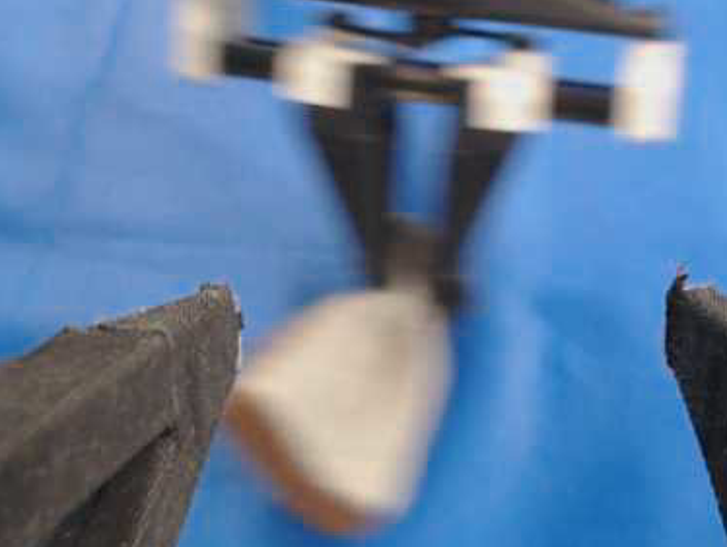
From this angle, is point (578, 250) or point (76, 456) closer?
point (76, 456)

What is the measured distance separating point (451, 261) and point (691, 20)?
0.18 m

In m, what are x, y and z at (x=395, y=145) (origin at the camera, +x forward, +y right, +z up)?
(0.350, 0.009, 0.036)

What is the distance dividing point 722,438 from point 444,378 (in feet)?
0.83

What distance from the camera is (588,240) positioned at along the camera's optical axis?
0.42m

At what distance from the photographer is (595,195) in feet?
1.42

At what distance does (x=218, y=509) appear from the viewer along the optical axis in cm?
37.8

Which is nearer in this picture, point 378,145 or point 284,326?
point 378,145

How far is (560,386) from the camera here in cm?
39.1

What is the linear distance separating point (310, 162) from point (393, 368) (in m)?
0.12

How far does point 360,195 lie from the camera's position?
347mm

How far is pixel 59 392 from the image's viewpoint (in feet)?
0.39

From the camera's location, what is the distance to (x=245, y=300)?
1.378 feet

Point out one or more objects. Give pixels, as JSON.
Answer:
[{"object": "blurred sponge", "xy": [346, 409]}]

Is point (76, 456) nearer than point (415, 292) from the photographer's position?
Yes

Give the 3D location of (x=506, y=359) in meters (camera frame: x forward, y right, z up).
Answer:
(0.398, 0.046, -0.028)

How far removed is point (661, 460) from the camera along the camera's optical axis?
373mm

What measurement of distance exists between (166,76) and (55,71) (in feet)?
0.14
